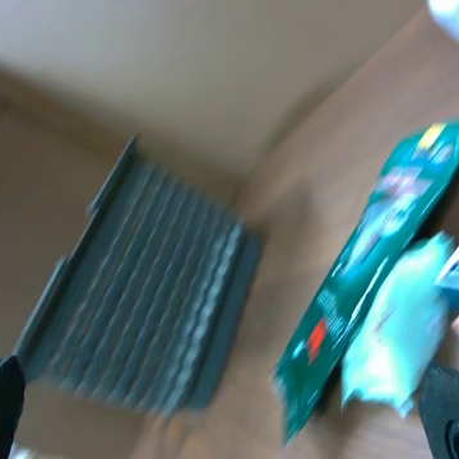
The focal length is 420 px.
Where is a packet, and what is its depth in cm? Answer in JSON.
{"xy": [425, 160], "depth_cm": 33.5}
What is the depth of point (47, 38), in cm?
89.9
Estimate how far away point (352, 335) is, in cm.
32.1
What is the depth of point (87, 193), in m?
1.039
